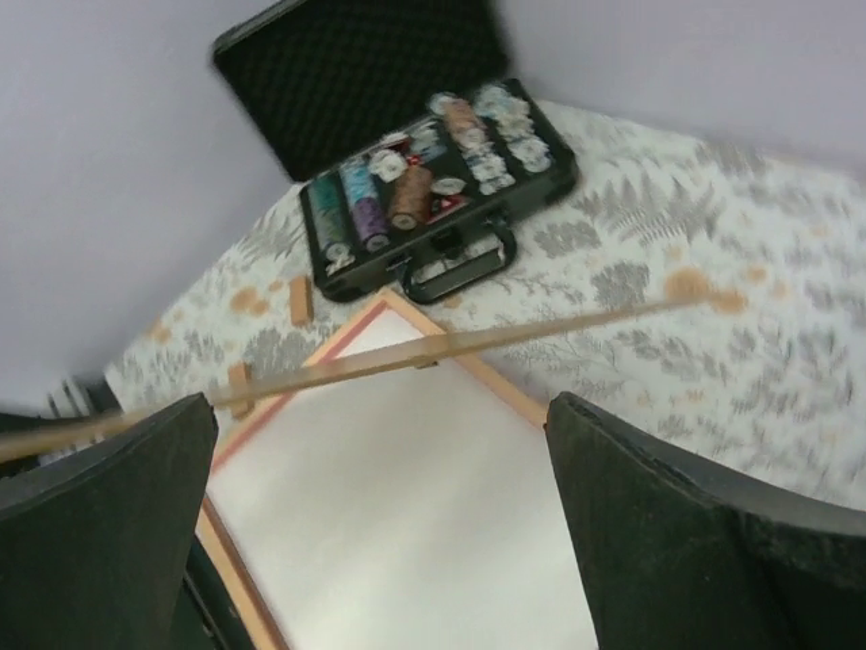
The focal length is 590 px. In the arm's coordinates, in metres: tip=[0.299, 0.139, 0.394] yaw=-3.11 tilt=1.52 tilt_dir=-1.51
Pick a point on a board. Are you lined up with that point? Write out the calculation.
Board: at (386, 538)
Going straight down, the gripper lands at: (608, 639)
Gap right in the image ≈ -0.180 m
Gap up in the image ≈ 0.098 m
Image right, in the arm's axes = (cos(yaw), sin(yaw)) = (cos(-3.11), sin(-3.11)) = (-1.000, -0.032)
Image up, in the arm's axes = (-sin(yaw), cos(yaw)) = (0.032, -1.000)
Move = gap right × image right + gap up × image up = -0.180 × (-1.000, -0.032) + 0.098 × (0.032, -1.000) = (0.183, -0.092) m
Target = tip + move = (0.299, 0.139) + (0.183, -0.092) = (0.482, 0.047) m
Length of the move = √(0.183² + (-0.092)²) = 0.205 m
Lined up (within 0.02 m)? 0.205 ≥ 0.02, so no
